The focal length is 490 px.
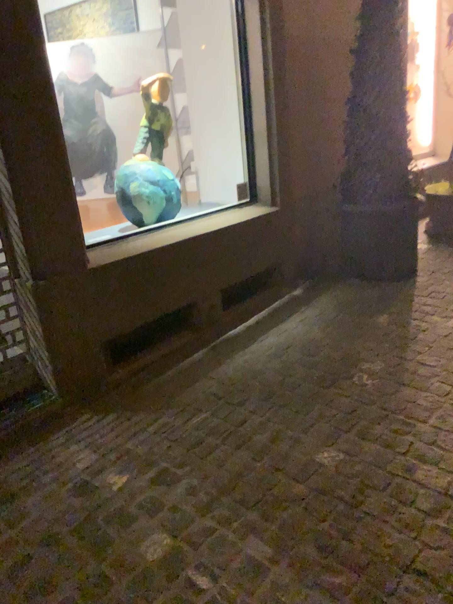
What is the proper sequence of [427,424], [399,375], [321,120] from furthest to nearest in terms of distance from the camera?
1. [321,120]
2. [399,375]
3. [427,424]

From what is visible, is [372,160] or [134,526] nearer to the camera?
[134,526]

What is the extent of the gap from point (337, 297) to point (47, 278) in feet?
6.14

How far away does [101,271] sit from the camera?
7.73ft

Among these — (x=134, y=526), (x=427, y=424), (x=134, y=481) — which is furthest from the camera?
(x=427, y=424)

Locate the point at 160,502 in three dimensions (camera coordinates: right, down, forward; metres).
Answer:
(-0.23, 0.73, 1.75)

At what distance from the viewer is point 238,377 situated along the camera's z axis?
8.10 feet

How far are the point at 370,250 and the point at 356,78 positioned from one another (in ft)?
3.66

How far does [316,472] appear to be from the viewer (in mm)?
1814

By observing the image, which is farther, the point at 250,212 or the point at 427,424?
the point at 250,212

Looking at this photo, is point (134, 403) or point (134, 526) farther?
point (134, 403)

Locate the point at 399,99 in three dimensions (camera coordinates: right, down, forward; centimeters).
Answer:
(109, -123, 310)

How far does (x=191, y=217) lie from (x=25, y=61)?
138 cm

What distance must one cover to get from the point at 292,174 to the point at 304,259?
628mm

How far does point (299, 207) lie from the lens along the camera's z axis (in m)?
3.64

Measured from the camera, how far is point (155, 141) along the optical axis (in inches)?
123

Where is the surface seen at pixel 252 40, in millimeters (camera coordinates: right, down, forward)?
(169, -1597, 3094)

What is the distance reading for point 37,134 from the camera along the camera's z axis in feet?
6.64

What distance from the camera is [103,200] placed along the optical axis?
413 centimetres

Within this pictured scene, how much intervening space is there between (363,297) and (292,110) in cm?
143

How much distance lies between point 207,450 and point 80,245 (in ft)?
3.59

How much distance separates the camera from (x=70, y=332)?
7.44 ft

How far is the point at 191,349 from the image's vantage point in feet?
9.09
